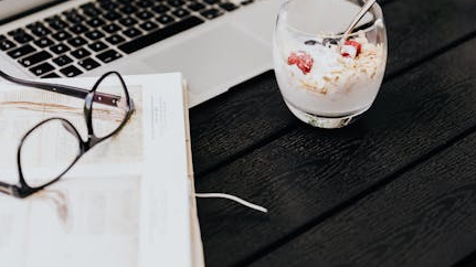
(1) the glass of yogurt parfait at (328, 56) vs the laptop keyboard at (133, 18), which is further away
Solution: I think the laptop keyboard.
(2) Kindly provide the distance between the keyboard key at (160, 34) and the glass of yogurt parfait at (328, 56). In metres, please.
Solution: About 0.181 metres apart.
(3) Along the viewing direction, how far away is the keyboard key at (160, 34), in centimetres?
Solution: I'd say 106.7 centimetres.
